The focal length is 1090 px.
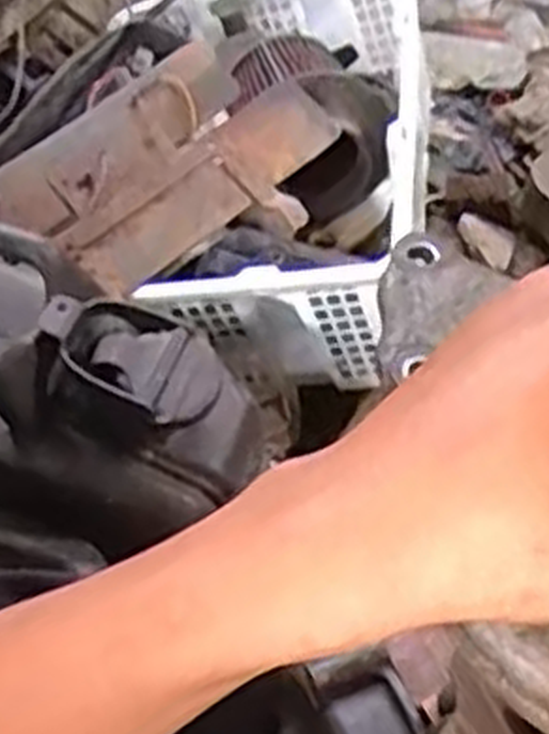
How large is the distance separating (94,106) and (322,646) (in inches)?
28.09

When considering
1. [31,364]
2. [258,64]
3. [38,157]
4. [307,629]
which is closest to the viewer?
[307,629]

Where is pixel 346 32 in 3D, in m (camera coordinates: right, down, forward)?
(0.070, -0.320, 1.082)

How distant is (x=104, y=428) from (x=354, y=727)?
0.785 ft

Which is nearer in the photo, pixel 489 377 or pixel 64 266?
pixel 489 377

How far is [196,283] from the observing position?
0.833m

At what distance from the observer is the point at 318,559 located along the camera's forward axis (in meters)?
0.233

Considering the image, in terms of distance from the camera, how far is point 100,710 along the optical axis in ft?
0.796

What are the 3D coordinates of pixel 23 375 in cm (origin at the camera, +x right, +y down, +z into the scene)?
(-13.5, 0.5, 58.6)

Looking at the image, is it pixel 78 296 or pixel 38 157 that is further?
pixel 38 157

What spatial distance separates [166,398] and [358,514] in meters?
0.360

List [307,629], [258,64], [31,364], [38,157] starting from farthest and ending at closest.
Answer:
[258,64] > [38,157] > [31,364] > [307,629]

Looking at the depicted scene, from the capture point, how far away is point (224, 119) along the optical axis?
0.888 metres

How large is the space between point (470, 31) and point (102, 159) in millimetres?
792

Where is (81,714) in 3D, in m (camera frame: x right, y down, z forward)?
(-0.044, 0.079, 0.243)

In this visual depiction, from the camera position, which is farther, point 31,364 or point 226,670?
point 31,364

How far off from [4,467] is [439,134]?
3.138 ft

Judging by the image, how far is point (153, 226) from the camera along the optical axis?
0.858 meters

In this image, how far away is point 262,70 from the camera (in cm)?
96.0

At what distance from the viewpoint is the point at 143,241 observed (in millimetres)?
856

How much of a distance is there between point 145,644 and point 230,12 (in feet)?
2.963

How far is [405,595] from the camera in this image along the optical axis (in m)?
0.232

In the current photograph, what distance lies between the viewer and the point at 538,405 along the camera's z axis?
240 mm
